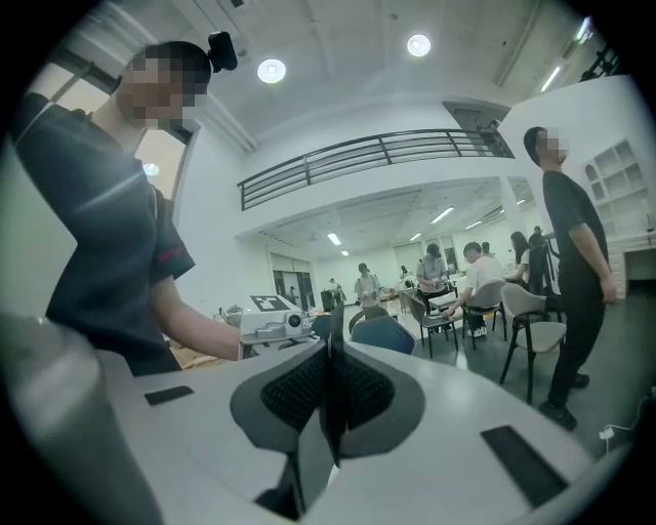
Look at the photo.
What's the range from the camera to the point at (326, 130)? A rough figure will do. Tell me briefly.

Somewhere near 3.0 m.

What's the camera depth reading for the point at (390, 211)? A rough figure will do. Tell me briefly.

The point at (390, 211) sits about 3.8 m away.

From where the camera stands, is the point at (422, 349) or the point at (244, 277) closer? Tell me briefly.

I'd say the point at (422, 349).

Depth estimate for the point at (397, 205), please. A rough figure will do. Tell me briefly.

3.5 m from the camera.

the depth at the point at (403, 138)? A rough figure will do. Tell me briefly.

I'd estimate 2.6 m.

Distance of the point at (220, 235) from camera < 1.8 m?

no

